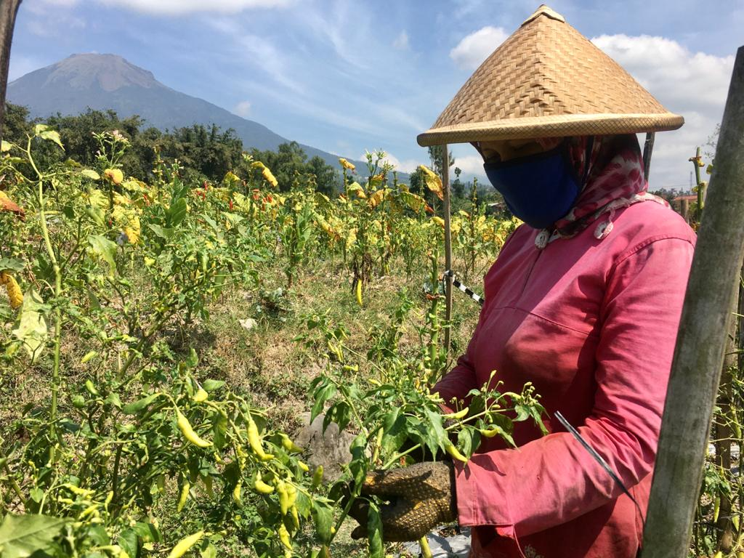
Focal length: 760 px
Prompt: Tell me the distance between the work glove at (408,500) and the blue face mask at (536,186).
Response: The distance from the work glove at (408,500) to the blue face mask at (536,186) is 521 millimeters.

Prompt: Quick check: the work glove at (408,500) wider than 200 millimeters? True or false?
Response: false

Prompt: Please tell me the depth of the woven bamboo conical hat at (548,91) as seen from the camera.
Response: The distance from the camera to the woven bamboo conical hat at (548,91) comes out to 1099 millimeters.

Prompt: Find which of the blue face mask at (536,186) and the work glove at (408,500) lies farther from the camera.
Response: Of the blue face mask at (536,186) and the work glove at (408,500), the more remote from the camera is the blue face mask.

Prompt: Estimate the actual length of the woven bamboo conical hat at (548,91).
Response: In real life, the woven bamboo conical hat at (548,91) is about 392 millimeters long.

